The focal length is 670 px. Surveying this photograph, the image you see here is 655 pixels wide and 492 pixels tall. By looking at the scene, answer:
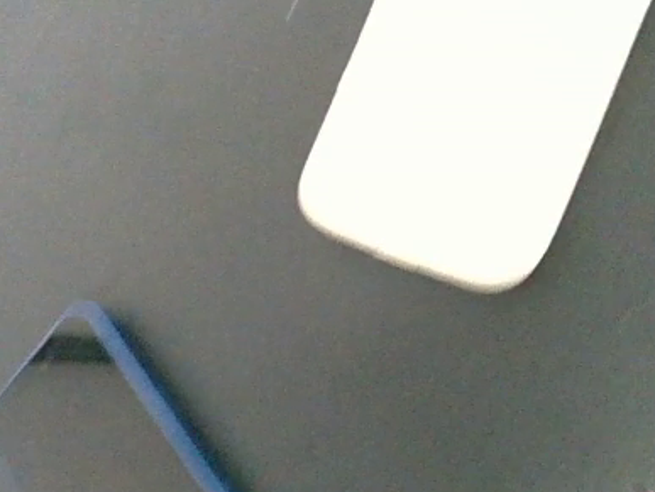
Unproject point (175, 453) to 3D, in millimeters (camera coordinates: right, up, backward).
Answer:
(-51, -70, -217)

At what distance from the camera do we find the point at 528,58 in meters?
0.185

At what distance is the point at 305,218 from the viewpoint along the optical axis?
21.6 centimetres

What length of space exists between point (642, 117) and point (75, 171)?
205mm

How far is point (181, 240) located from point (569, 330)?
0.436 ft

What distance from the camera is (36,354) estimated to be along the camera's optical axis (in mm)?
256

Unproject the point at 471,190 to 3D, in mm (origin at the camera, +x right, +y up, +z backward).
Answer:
(39, 15, -185)

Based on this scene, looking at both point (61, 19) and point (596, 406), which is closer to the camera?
point (596, 406)

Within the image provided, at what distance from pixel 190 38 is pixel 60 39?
2.87 inches

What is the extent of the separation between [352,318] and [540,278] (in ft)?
0.182

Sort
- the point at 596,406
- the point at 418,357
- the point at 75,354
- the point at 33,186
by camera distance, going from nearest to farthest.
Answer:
the point at 596,406, the point at 418,357, the point at 75,354, the point at 33,186

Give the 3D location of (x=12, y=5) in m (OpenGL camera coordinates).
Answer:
(-0.146, 0.111, -0.310)

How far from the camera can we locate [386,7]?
8.16 inches

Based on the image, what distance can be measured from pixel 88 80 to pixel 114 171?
0.046 metres

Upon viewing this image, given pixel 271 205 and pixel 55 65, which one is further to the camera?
pixel 55 65

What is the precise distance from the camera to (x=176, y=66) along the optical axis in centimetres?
25.6

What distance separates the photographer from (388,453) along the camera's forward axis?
0.187 metres

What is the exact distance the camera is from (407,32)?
20.2 cm

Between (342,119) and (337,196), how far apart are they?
0.079 ft

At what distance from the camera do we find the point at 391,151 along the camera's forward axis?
19.6 centimetres

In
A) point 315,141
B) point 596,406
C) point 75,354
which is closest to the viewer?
point 596,406

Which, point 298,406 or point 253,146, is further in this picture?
point 253,146

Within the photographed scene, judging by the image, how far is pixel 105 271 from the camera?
249 mm
